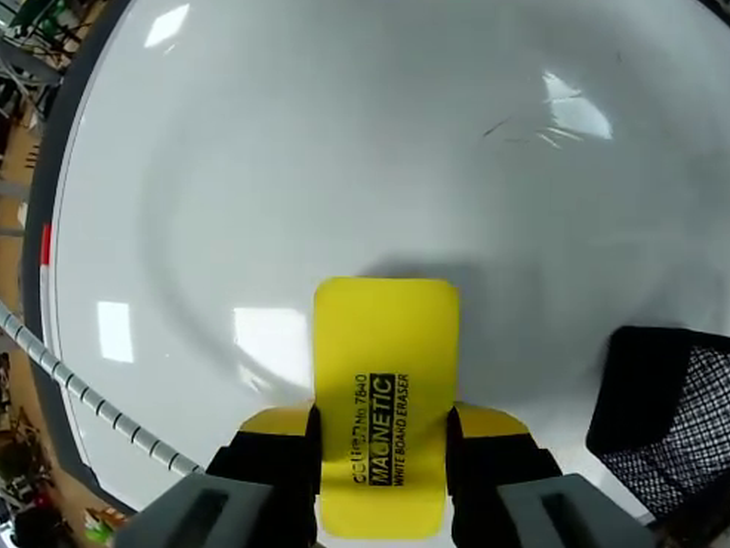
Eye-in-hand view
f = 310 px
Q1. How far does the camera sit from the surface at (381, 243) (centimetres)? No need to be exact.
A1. The camera is 13 cm from the surface at (381, 243).

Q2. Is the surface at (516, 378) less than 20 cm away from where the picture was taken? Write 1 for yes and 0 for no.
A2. 1

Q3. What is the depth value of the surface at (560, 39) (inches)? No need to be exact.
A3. I'd say 5 in.

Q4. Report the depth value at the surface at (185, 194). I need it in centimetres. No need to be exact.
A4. It's 15 cm away.

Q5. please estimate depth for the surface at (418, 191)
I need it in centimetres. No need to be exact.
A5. Around 13 cm.

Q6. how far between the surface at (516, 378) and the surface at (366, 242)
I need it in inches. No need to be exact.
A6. Somewhere around 4 in.

